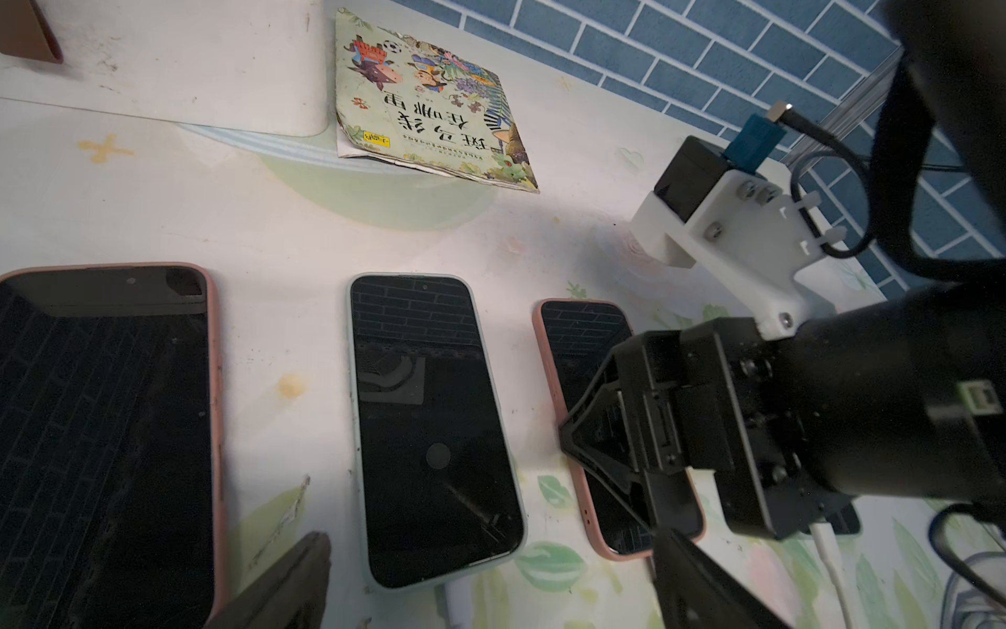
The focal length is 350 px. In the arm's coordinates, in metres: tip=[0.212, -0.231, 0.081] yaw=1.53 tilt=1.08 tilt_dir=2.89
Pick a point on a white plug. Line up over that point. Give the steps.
White plug: pixel (458, 597)
Where the gripper would land: (432, 551)
Offset right in the picture ≈ 0.014 m
Offset up in the picture ≈ -0.015 m
Picture right, in the arm's axes = (cos(yaw), sin(yaw)) = (cos(1.53), sin(1.53)) = (0.041, 0.999)
Picture up, in the arm's axes = (-sin(yaw), cos(yaw)) = (-0.999, 0.041)
Move = offset right · picture right + offset up · picture up = 0.014 · (0.041, 0.999) + (-0.015) · (-0.999, 0.041) = (0.016, 0.013) m
Target = tip + move = (0.212, -0.231) + (0.016, 0.013) = (0.228, -0.218) m
Distance to move = √(0.016² + 0.013²) = 0.021 m
Already lined up (within 0.02 m)? 0.021 ≥ 0.02, so no
